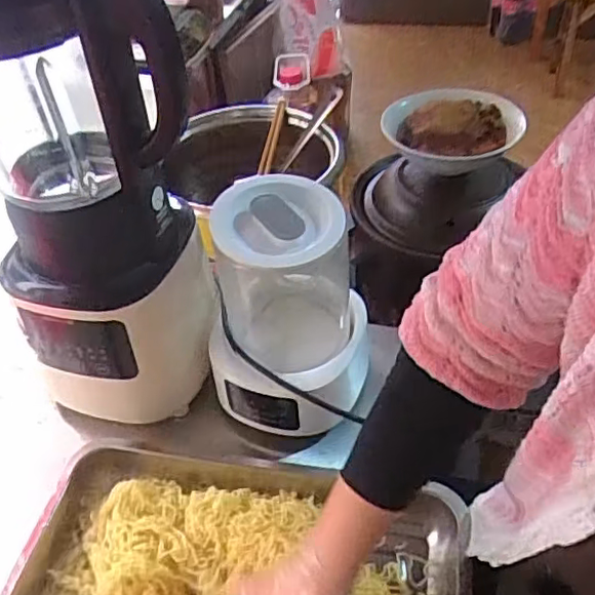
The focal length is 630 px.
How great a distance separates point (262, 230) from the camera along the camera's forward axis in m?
0.582

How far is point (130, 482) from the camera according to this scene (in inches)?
24.46

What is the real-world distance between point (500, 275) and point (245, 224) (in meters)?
0.283

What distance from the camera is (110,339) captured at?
0.615m

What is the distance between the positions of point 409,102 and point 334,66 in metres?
1.754

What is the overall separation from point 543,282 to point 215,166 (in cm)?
79.5

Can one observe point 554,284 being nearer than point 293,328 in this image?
Yes

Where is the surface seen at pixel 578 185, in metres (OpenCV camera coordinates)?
(0.131, -0.052, 0.299)

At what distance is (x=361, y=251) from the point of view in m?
0.838

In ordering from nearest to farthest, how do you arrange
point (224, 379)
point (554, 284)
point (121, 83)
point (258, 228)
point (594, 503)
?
point (594, 503) < point (554, 284) < point (121, 83) < point (258, 228) < point (224, 379)

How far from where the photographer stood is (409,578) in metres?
0.569

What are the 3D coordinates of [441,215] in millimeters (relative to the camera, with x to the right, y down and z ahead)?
(180, -102, 798)

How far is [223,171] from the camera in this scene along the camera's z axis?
1.078 meters

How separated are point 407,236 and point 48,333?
43.3cm

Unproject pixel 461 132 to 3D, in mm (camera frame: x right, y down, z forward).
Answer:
(199, -201, 779)

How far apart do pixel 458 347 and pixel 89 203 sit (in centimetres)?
33.6

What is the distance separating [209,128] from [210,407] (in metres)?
0.485

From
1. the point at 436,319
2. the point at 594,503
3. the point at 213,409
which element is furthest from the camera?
the point at 213,409

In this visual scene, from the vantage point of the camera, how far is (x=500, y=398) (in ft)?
1.428

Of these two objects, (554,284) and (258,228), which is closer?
(554,284)

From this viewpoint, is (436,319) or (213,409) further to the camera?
(213,409)

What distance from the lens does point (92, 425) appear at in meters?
0.716

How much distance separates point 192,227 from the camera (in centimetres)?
66.2
